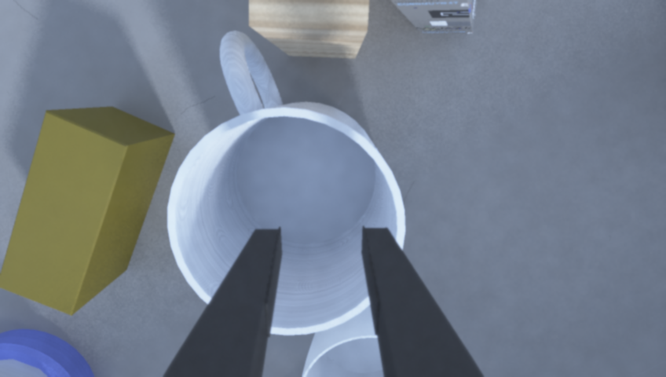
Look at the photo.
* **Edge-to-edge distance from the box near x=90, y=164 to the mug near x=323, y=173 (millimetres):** 39 mm
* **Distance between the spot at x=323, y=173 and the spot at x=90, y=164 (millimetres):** 124 mm
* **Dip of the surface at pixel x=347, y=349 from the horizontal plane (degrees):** 0 degrees
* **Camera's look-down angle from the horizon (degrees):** 77 degrees
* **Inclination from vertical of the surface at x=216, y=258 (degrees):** 0 degrees
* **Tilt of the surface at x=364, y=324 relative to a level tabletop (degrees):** 86 degrees
